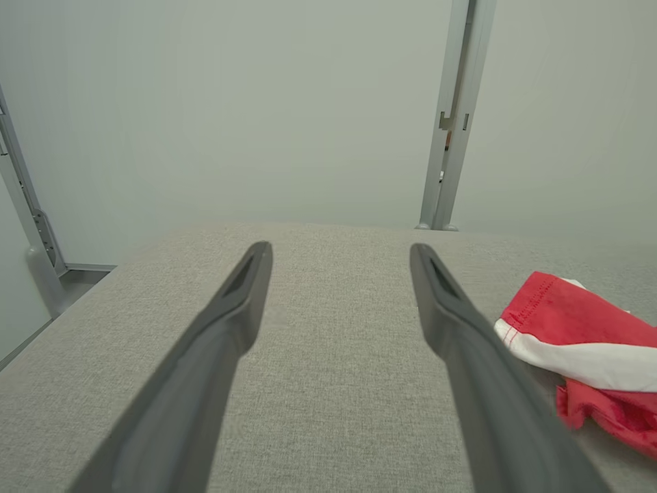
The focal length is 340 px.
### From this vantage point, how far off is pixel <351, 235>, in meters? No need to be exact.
0.47 m

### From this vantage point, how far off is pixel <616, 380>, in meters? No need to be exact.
0.21 m

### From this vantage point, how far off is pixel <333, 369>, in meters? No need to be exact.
0.26 m

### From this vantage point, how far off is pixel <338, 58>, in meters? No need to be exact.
0.65 m

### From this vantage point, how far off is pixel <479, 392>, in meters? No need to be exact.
0.06 m

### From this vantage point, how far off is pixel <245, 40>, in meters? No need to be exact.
0.64 m

